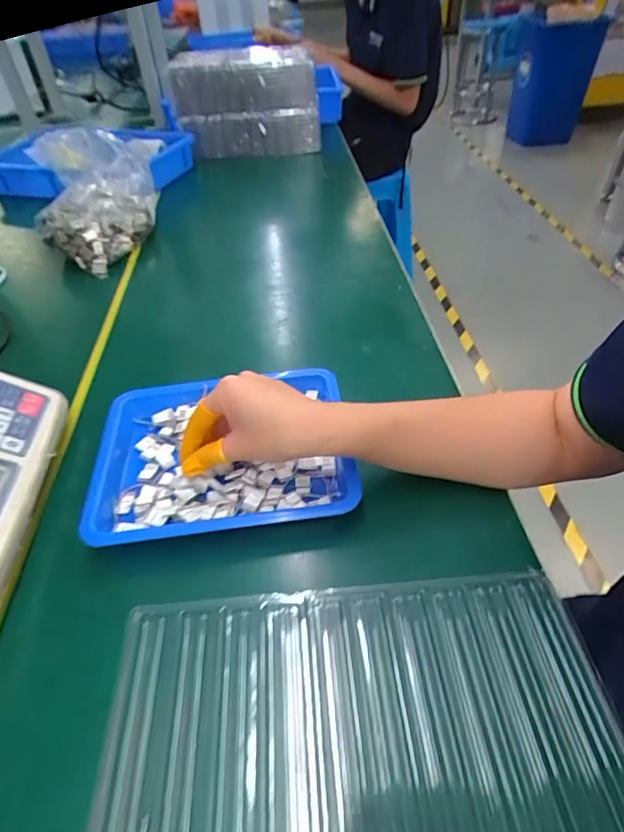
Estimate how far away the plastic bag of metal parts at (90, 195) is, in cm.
72.9
